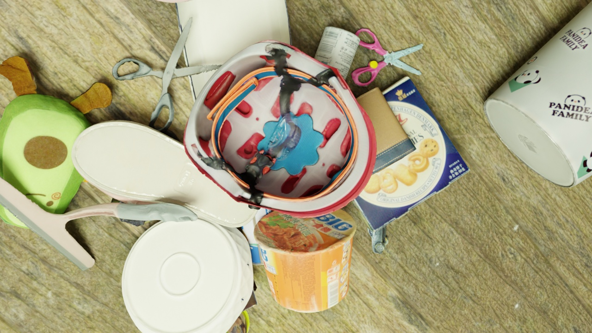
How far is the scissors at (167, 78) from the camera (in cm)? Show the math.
Edges: (112, 72), (191, 23)
Physical size across the line of sight ≈ 13.7 cm
Size in the image = √((191 - 112)² + (72 - 23)²) = 93 px
Focal length ≈ 420 px
Depth = focal length × physical size / size in the image = 420 × 13.7 / 93 = 61.9 cm
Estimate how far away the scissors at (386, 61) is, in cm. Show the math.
Edges: (351, 73), (421, 73)
Physical size across the line of sight ≈ 11.3 cm
Size in the image = 421 - 351 = 70 px
Depth = focal length × physical size / size in the image = 420 × 11.3 / 70 = 67.8 cm
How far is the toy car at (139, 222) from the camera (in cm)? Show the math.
Edges: (167, 128), (126, 223)
Physical size across the line of sight ≈ 16.0 cm
Size in the image = √((167 - 126)² + (223 - 128)²) = 103 px
Depth = focal length × physical size / size in the image = 420 × 16.0 / 103 = 65.2 cm
